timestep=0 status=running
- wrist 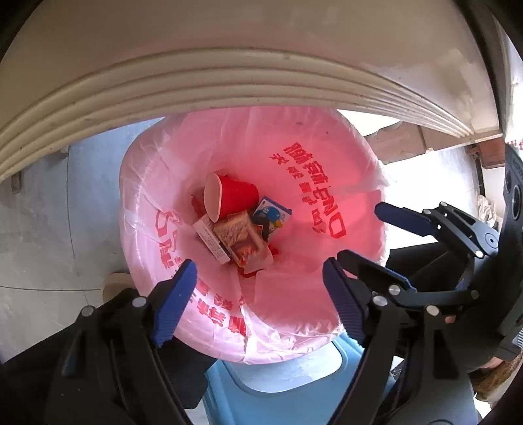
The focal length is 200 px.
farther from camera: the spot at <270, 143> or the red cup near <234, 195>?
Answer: The red cup near <234, 195>.
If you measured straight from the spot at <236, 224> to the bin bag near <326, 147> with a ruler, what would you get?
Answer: Around 0.184 m.
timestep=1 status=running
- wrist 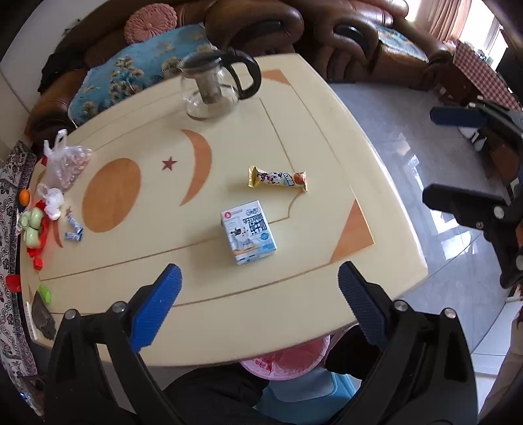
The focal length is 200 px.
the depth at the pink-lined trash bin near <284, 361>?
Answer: Around 0.482 m.
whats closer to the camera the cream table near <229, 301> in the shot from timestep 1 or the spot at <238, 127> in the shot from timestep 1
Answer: The cream table near <229, 301> in the shot from timestep 1.
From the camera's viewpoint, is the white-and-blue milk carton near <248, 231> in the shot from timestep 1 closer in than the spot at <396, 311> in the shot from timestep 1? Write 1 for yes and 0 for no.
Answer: 0
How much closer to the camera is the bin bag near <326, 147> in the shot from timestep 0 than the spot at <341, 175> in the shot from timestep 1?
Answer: 0.159 m.
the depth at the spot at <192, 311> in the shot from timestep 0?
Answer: Around 0.156 m.
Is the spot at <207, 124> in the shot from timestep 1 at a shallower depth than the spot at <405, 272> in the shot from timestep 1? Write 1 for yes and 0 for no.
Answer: 0
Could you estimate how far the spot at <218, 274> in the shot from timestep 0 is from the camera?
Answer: Around 0.287 m.
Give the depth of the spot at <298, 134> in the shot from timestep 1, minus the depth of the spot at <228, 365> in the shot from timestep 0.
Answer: 0.121 m.
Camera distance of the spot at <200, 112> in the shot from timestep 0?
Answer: Around 0.138 m.
